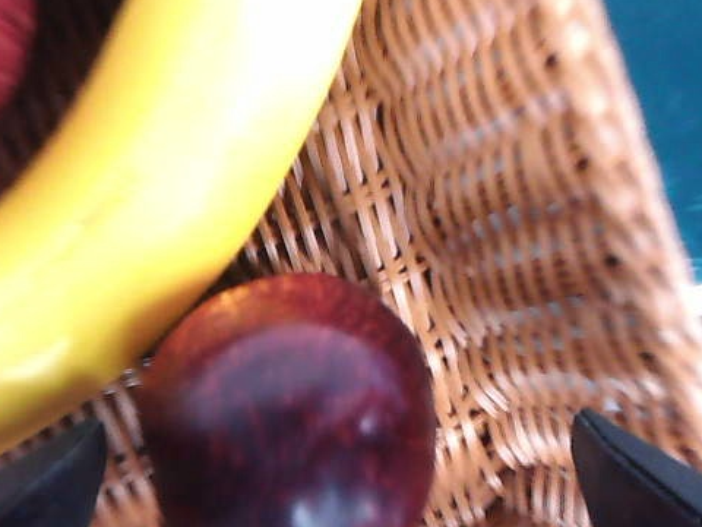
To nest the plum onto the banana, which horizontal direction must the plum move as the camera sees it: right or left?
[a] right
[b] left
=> [b]
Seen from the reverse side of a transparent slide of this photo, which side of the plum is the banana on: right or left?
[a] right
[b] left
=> [a]
